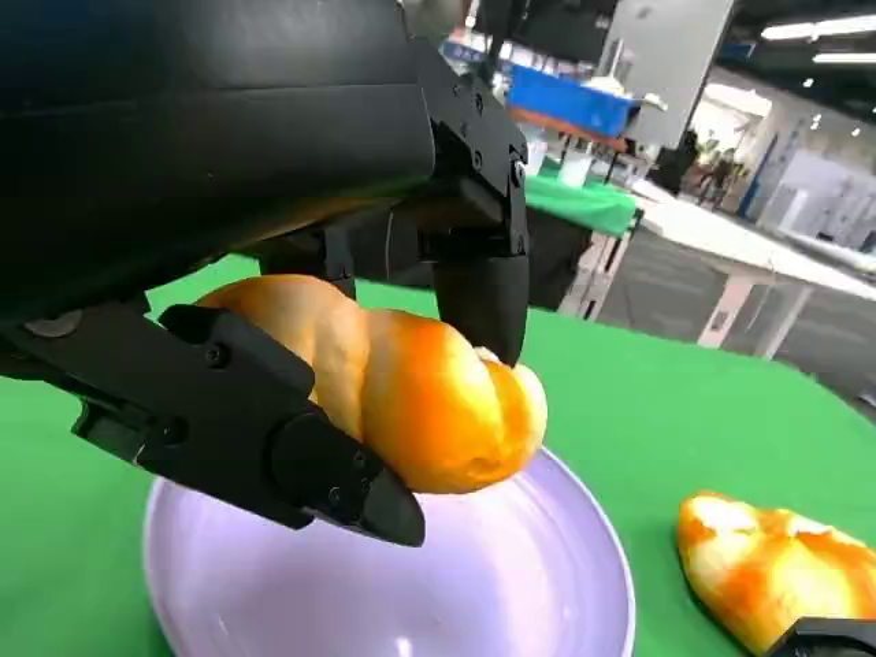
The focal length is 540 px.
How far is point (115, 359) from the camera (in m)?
0.072
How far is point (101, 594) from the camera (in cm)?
18.4
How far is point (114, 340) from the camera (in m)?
0.072
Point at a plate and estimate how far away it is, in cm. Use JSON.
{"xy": [518, 574], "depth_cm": 24.0}
